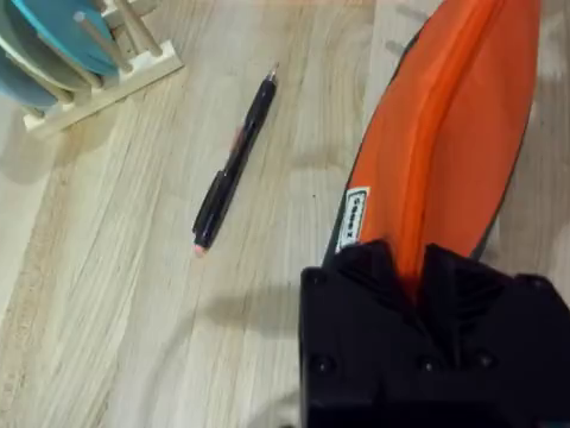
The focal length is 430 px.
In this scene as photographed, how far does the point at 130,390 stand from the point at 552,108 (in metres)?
0.325

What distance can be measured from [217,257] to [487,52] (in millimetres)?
195

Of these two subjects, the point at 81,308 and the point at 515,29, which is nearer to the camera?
the point at 515,29

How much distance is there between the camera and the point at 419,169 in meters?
0.190

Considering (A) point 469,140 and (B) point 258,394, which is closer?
(A) point 469,140

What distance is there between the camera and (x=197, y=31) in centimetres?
34.6

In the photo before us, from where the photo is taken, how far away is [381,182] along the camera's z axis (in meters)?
0.204

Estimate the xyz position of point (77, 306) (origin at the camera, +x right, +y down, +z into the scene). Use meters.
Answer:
(-0.140, 0.062, 0.294)

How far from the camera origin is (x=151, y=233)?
0.987 feet

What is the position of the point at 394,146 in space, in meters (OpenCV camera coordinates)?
(0.052, -0.031, 0.203)

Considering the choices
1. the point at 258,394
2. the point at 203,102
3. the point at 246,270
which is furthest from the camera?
the point at 203,102

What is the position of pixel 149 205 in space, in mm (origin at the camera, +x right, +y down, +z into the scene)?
(-96, -6, 308)

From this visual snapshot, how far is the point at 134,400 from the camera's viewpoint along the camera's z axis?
0.884 feet

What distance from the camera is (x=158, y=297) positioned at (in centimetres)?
28.6

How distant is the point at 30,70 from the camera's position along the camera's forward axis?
270 millimetres

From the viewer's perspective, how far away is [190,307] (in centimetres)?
28.1

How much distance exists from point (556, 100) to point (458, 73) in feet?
0.405

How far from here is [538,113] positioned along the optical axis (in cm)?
27.9

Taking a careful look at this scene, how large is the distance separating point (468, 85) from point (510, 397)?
15.8 cm

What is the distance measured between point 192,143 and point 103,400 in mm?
180

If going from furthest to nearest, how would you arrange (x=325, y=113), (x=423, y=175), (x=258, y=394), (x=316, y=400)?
1. (x=325, y=113)
2. (x=258, y=394)
3. (x=423, y=175)
4. (x=316, y=400)

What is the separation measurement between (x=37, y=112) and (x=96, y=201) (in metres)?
0.081

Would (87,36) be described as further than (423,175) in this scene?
Yes
